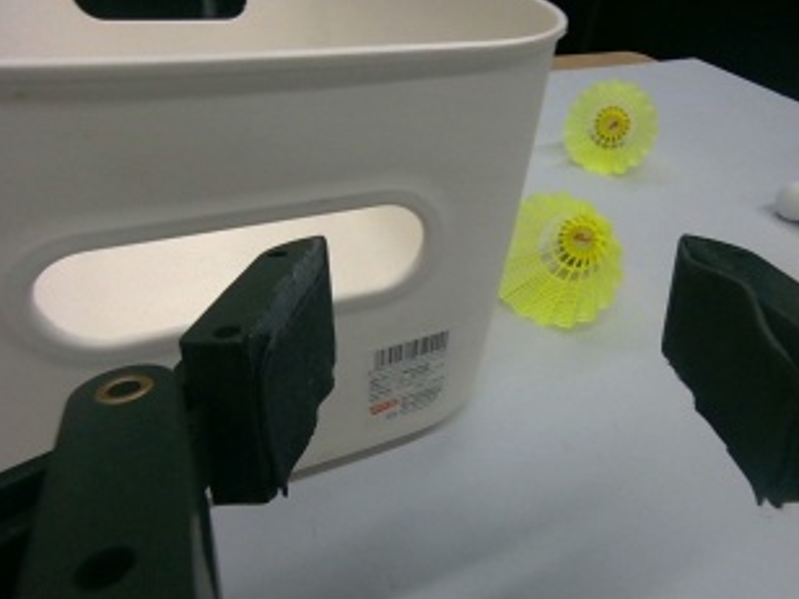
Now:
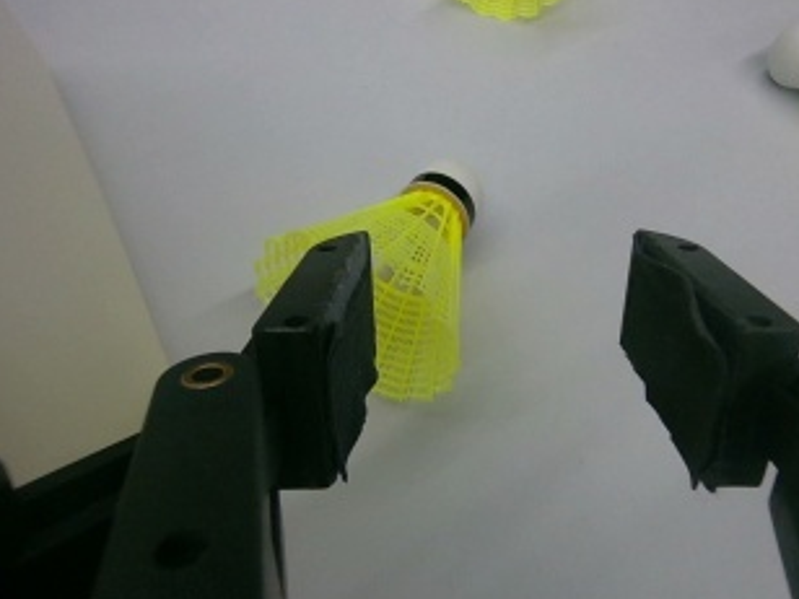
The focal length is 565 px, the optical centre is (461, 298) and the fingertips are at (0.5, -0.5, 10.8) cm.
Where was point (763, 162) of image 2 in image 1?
[783, 254]
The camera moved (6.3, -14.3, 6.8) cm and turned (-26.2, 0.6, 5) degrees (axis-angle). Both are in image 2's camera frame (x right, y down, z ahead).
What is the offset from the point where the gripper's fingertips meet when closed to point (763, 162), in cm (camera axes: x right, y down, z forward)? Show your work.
Same point in image 1: (783, 254)
Lens distortion: small
With the camera's turn undone = (783, 254) rotated by (26.2, -0.6, -5) degrees = (811, -71)
Parallax in y = -71 − 162 = -233 px
Pixels from centre = -71 − 298 = -369 px
Depth = (focal length × move down − pixels from centre × move ahead) / parallax = (565 × (-14.3) − (-369) × 6.8) / (-233) = (-8079.5 − (-2509.2)) / (-233) = -5570.3 / (-233) = 23.9 cm
Right of the camera = (x − centre x) × depth / focal length = (763 − 461) × 23.9 / 565 = 12.8 cm
Down from the camera = (y − centre y) × depth / focal length = (162 − 298) × 23.9 / 565 = -5.8 cm
From the fingertips = (right, down, depth) − fingertips = (12.8, -5.8, 23.9) − (0.5, -0.5, 10.8) = (12.3, -5.3, 13.1) cm
Would the fingertips close on that exact spot? no
